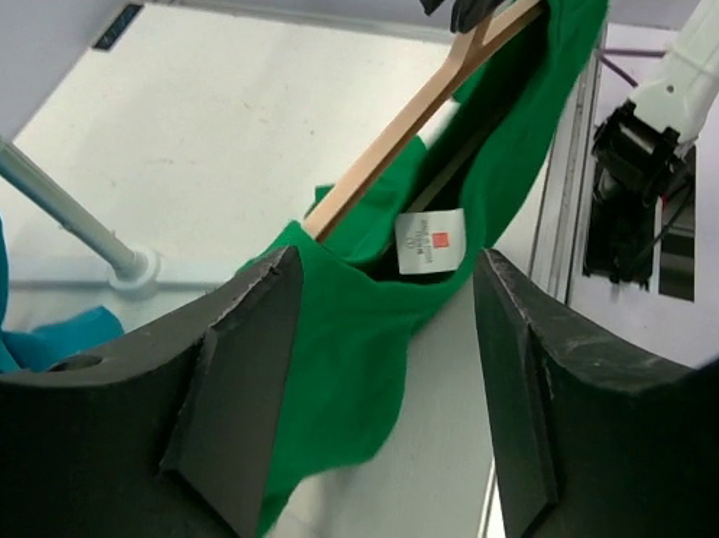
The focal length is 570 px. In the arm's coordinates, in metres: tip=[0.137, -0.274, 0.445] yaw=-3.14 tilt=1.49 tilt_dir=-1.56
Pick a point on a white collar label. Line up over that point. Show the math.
White collar label: at (431, 242)
Spot straight below the gripper: (428, 492)
Gap right in the image ≈ 0.010 m
Gap up in the image ≈ 0.070 m
Image right, in the arm's axes = (cos(yaw), sin(yaw)) = (cos(-3.14), sin(-3.14)) = (-1.000, -0.002)
Image up, in the arm's axes = (-sin(yaw), cos(yaw)) = (0.002, -1.000)
Move = gap right × image right + gap up × image up = 0.010 × (-1.000, -0.002) + 0.070 × (0.002, -1.000) = (-0.010, -0.070) m
New position = tip + move = (0.137, -0.274) + (-0.010, -0.070) = (0.127, -0.344) m
Length of the move = √((-0.010)² + (-0.070)²) = 0.071 m
Lined up before the move (within 0.02 m)? 0.071 ≥ 0.02, so no
